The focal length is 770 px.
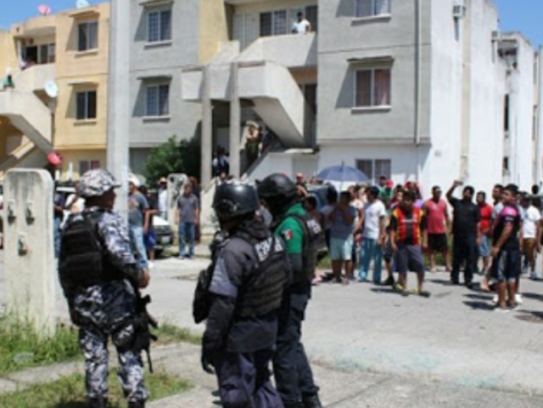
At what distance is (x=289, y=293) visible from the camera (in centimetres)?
571

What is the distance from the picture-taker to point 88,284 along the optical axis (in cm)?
530

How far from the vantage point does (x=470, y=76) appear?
94.0ft

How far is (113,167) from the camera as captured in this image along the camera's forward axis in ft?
30.1

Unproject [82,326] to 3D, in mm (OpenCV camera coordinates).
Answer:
(-1332, 865, 5361)

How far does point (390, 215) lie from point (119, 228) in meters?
8.75

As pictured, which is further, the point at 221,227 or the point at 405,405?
the point at 405,405

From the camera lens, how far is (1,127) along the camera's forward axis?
1467 inches

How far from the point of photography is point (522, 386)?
7.17 metres

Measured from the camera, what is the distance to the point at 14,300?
8.06 meters

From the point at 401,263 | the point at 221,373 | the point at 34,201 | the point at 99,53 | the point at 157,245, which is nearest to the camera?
the point at 221,373

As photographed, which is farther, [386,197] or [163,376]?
[386,197]

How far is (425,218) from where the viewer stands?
15.1 m

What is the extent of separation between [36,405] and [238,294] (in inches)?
94.2

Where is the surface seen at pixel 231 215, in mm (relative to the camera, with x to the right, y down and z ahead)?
(-251, 71, 4760)

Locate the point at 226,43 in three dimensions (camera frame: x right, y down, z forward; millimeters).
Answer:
(-1805, -6476, 30965)

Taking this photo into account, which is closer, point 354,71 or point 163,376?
point 163,376

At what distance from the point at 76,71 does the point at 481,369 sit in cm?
2910

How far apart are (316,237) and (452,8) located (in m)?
22.4

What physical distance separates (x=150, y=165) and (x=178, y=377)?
75.5 feet

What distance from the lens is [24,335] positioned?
7788 millimetres

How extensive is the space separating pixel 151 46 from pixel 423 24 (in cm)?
1181

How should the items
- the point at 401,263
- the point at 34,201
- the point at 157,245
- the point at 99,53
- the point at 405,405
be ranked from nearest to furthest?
the point at 405,405, the point at 34,201, the point at 401,263, the point at 157,245, the point at 99,53
